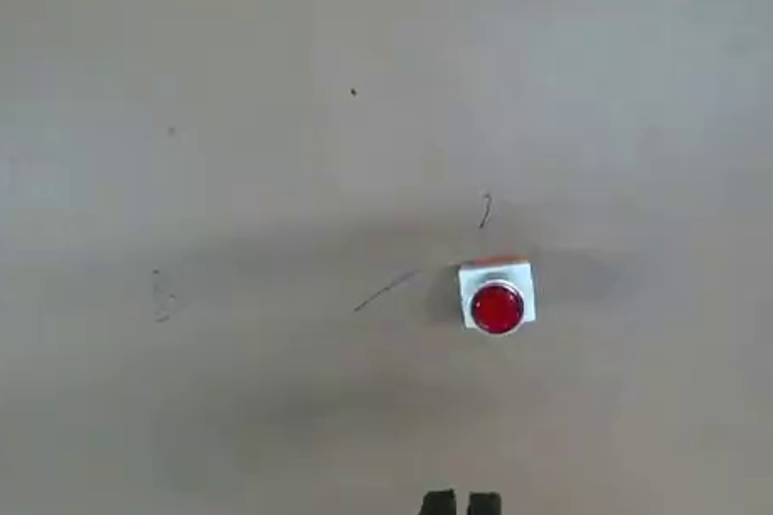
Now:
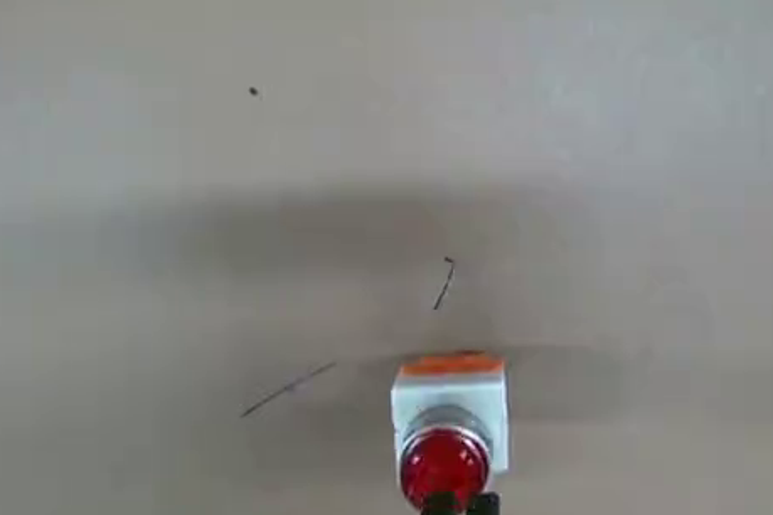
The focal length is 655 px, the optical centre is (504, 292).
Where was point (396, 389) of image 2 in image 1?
[461, 272]
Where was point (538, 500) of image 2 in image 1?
[560, 359]
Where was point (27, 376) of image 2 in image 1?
[211, 292]
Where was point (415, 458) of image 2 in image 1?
[478, 303]
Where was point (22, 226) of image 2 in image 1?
[206, 189]
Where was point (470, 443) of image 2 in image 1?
[511, 289]
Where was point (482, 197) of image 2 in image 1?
[510, 150]
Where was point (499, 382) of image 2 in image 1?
[529, 262]
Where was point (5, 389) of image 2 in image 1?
[196, 302]
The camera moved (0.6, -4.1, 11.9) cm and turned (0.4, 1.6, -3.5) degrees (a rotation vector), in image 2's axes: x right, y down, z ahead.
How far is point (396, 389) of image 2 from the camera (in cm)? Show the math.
In image 1: (461, 272)
Lens distortion: small
Without the rotation = (461, 272) rotated by (-0.4, -1.6, 3.5) degrees = (444, 273)
Disparity in y = 273 - 389 = -116 px
Pixels from centre = 273 - 292 = -19 px
Depth = (focal length × move down - pixels from centre × move ahead) / disparity = (655 × (-4.1) - (-19) × 11.9) / (-116) = (-2685.5 - (-226.1)) / (-116) = -2459.4 / (-116) = 21.2 cm
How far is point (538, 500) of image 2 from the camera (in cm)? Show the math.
In image 1: (560, 359)
Lens distortion: small
Without the rotation = (560, 359) rotated by (-0.4, -1.6, 3.5) degrees = (537, 366)
Disparity in y = 366 - 500 = -134 px
Pixels from centre = 366 - 292 = 74 px
Depth = (focal length × move down - pixels from centre × move ahead) / disparity = (655 × (-4.1) - 74 × 11.9) / (-134) = (-2685.5 - 880.6) / (-134) = -3566.1 / (-134) = 26.6 cm
